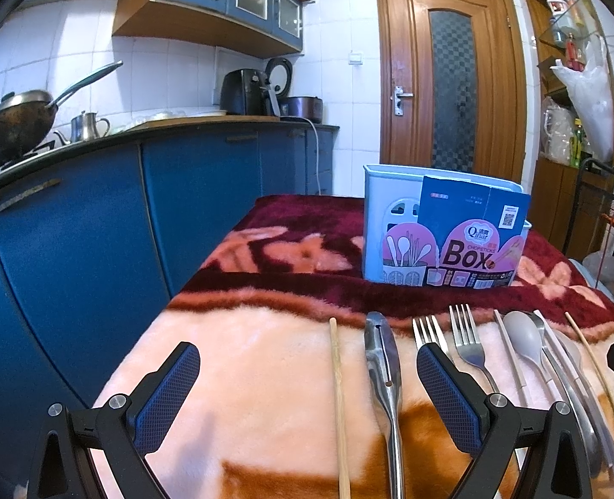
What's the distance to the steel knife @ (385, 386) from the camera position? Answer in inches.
About 5.2in.
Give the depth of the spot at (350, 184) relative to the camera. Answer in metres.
About 1.592m.
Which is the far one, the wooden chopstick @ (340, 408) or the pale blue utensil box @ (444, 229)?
The pale blue utensil box.
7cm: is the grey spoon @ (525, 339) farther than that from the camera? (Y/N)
Y.
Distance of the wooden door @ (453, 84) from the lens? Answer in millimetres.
About 1072mm.
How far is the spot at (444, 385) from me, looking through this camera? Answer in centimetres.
About 7.7cm.
